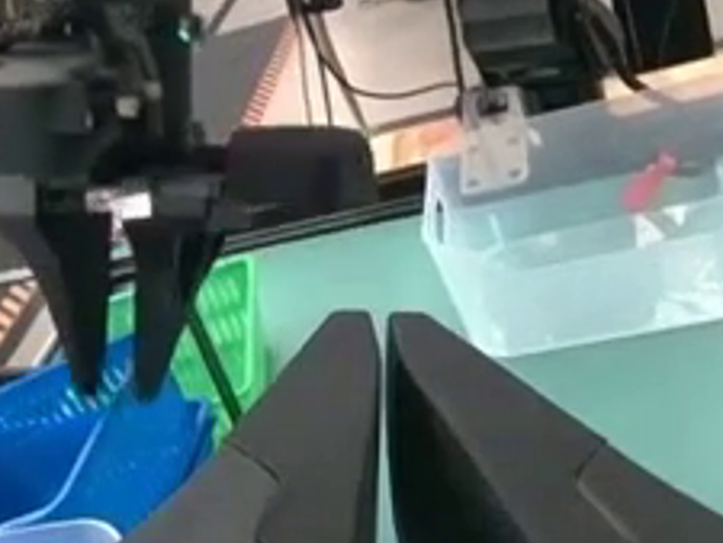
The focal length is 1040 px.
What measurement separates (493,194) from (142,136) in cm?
39.2

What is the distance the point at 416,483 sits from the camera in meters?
0.090

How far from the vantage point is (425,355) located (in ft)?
0.310

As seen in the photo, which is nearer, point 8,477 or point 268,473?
point 268,473

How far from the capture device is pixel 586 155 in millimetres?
702

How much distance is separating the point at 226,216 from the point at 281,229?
451mm

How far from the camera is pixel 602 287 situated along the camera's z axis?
1.873ft

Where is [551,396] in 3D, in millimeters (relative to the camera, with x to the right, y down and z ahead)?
(98, 64, 563)

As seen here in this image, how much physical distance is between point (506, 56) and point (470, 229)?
0.118 meters

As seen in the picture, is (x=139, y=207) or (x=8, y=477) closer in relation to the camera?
(x=139, y=207)

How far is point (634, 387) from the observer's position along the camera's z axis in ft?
1.801

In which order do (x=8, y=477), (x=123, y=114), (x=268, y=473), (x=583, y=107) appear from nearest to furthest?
(x=268, y=473), (x=123, y=114), (x=8, y=477), (x=583, y=107)

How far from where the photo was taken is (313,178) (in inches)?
13.48

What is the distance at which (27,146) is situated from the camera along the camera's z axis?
32.6cm

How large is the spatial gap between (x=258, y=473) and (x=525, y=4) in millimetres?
599

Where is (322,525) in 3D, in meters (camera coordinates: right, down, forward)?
(-0.002, 0.015, 0.064)

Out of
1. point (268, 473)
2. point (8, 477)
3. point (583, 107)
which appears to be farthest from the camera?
point (583, 107)

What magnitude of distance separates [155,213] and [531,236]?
401mm

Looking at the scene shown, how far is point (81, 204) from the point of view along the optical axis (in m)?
0.379

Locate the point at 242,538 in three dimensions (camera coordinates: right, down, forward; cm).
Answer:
(-0.7, 1.6, 6.2)

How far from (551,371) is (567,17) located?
0.735ft

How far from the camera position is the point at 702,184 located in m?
0.681
